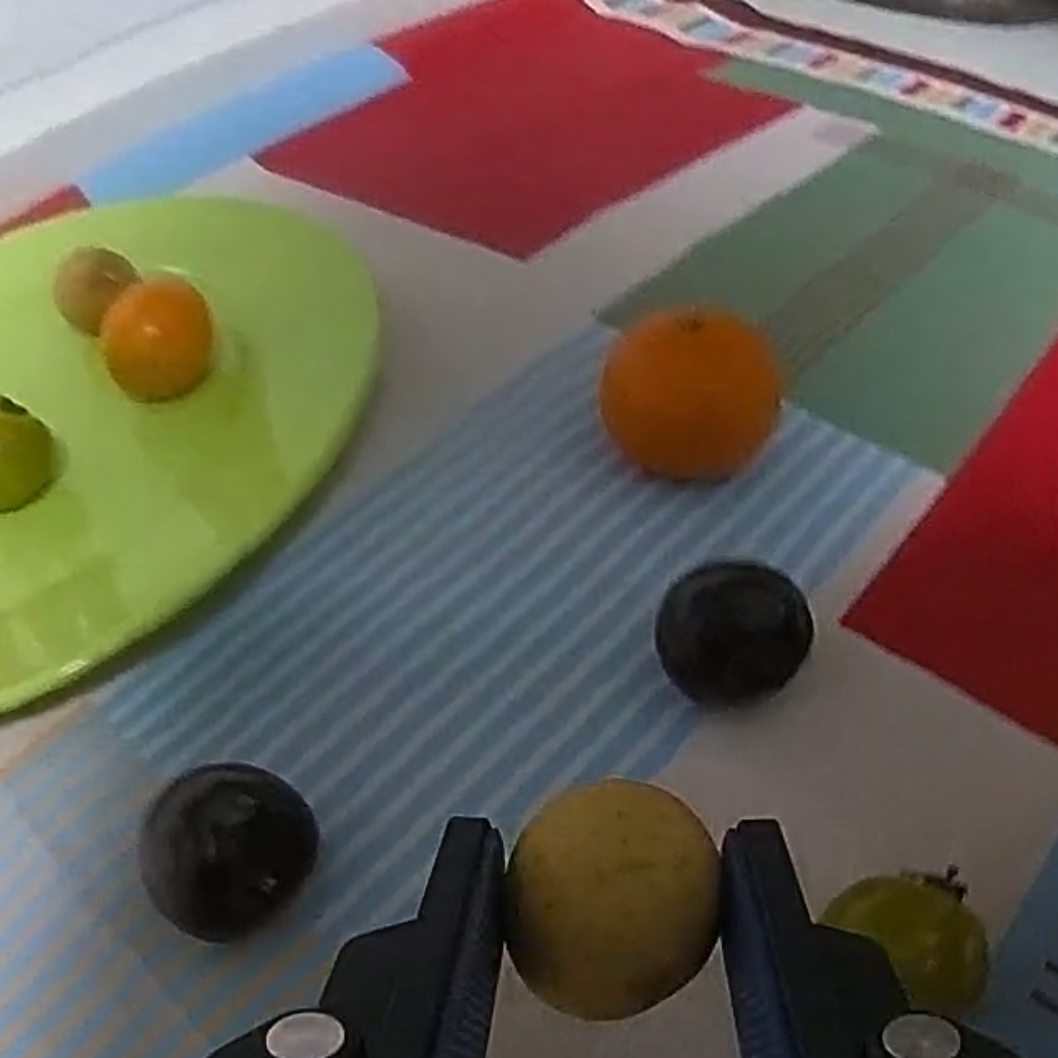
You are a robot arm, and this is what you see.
Q1. Would the green tomato at (939,951) appear on the left or right if this photo were shown mirrored?
A1. Left.

Q2. Suppose a caption reads 'the round brownish-green fruit at (608,919) appears on the right side of the green tomato at (939,951)'. Is the caption correct?
A2. No.

